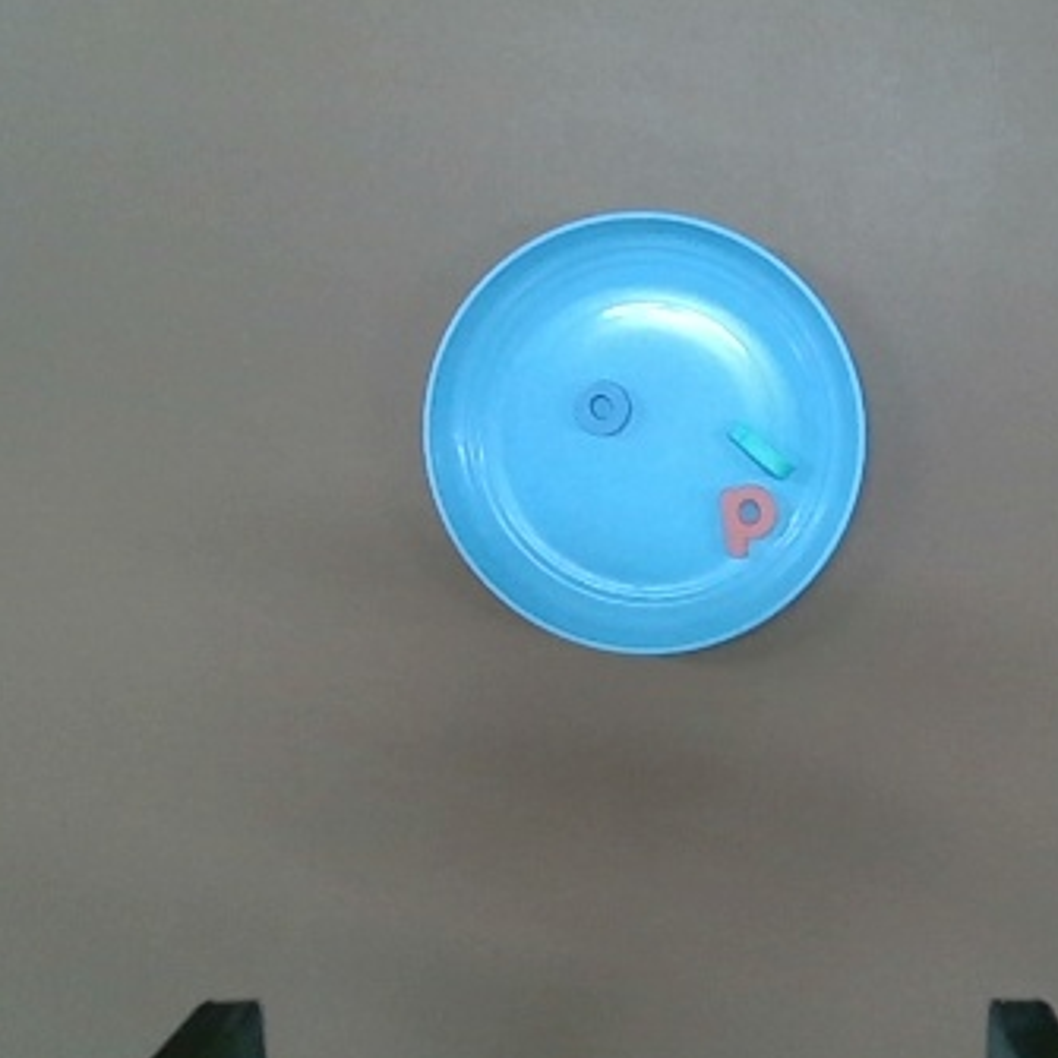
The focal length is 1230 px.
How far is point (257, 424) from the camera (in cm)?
58.0
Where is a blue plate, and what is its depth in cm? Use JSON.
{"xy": [607, 554], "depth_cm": 57.6}
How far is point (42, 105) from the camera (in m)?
0.555
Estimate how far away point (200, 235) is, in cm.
56.3
